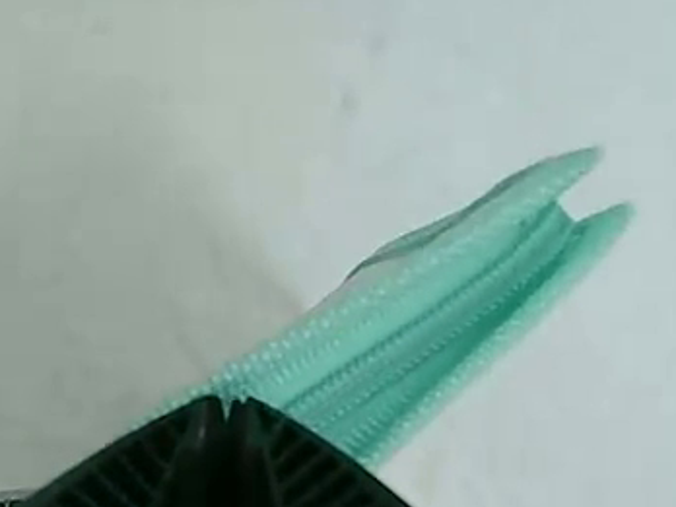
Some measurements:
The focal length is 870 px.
Along the camera's viewing axis, the green zipper @ (432, 302) is 180 mm out.
In camera coordinates, the point at (597, 304) has a depth of 327 mm.
Comparing the point at (142, 317) and the point at (319, 474), the more distant object is the point at (142, 317).
Between the point at (214, 33) and the point at (405, 393), the one that lies farther from the camera is the point at (214, 33).
Measured from the camera, the point at (562, 469) is 317 mm away.
Along the camera's viewing axis, the point at (432, 191) is 325 mm out.
In the real scene, the point at (319, 474) and the green zipper @ (432, 302) are separated by 71 mm, point to point.
The real-world distance between the point at (405, 393) and the point at (597, 304) is approximately 171 mm.
